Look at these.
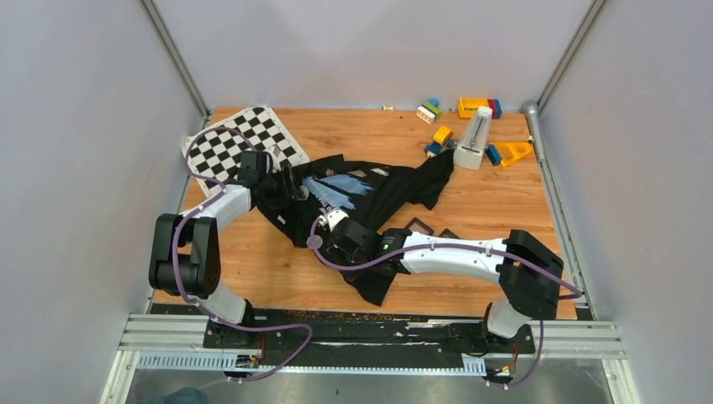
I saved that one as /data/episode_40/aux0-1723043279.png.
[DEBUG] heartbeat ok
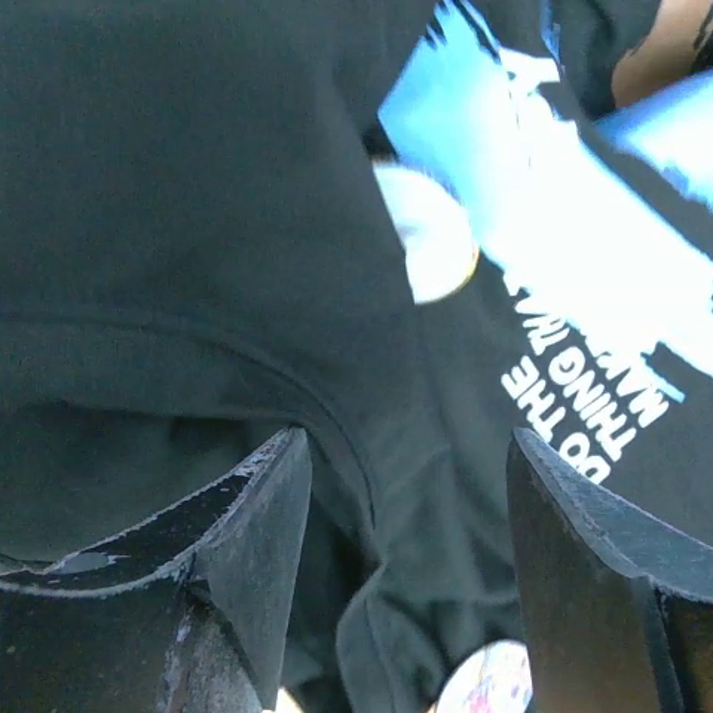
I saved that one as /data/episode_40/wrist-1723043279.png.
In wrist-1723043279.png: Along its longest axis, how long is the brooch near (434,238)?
3.4 centimeters
